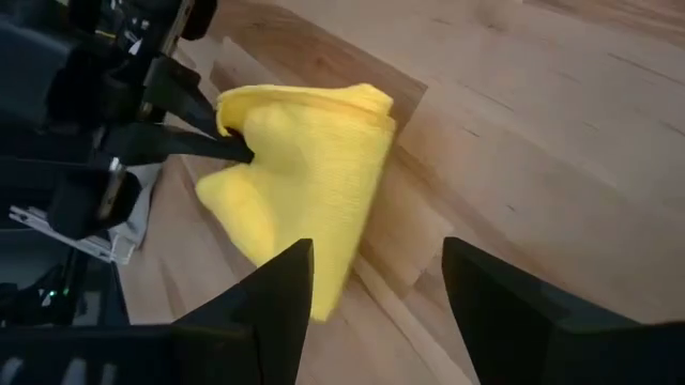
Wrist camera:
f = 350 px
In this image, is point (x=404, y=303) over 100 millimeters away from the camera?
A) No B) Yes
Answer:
B
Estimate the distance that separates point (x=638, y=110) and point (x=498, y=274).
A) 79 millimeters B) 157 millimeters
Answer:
A
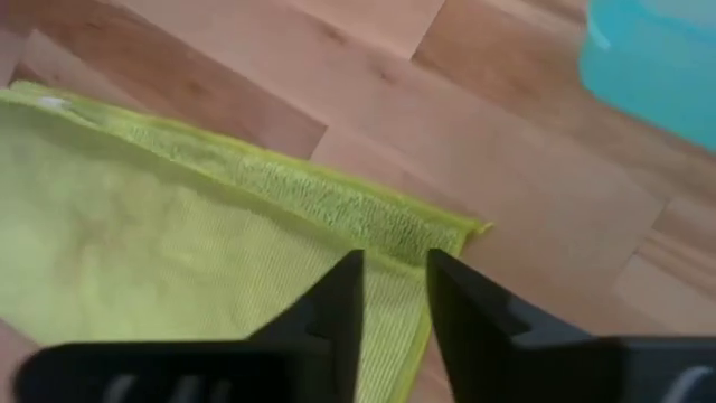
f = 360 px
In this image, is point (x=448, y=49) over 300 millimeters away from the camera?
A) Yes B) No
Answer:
B
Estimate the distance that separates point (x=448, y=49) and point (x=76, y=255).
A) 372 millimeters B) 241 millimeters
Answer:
B
